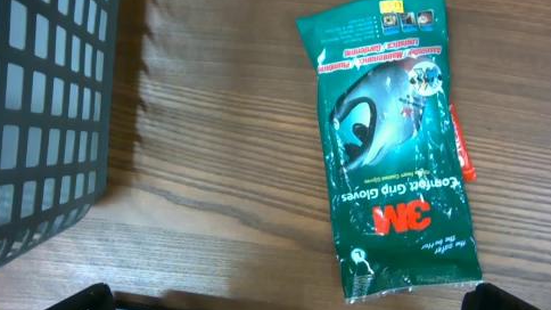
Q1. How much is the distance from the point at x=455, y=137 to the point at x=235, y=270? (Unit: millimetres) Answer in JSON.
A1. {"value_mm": 262}

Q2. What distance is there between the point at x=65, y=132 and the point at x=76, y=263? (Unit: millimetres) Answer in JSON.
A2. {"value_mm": 178}

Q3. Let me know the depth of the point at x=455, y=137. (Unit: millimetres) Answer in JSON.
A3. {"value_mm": 350}

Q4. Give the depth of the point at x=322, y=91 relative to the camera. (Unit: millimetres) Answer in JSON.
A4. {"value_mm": 353}

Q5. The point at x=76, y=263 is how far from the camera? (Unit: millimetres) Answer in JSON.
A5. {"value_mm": 400}

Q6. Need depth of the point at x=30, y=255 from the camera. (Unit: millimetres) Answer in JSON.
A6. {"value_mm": 404}

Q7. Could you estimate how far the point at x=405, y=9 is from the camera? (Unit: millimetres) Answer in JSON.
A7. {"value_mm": 340}

